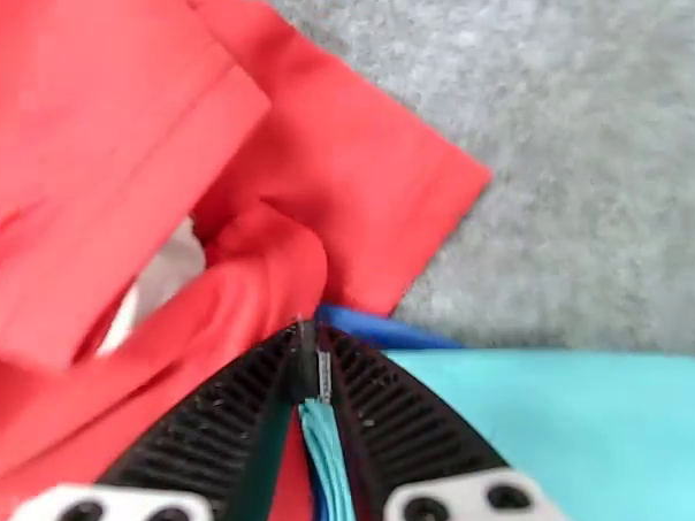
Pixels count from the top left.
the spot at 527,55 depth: 0.15m
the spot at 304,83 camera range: 0.15m
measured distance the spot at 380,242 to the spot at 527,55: 0.07m
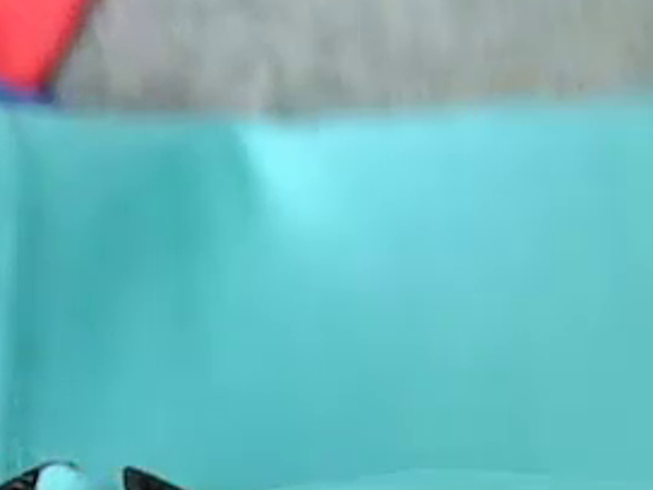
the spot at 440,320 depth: 0.21m
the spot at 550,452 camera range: 0.21m
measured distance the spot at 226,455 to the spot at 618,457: 0.07m
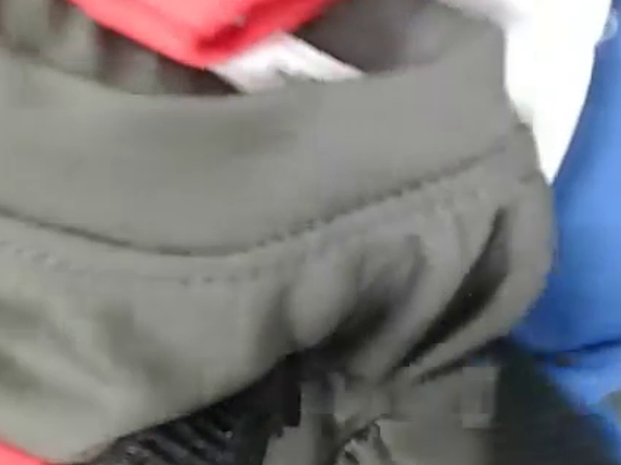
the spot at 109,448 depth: 0.10m
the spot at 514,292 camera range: 0.11m
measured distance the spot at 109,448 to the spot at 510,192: 0.07m
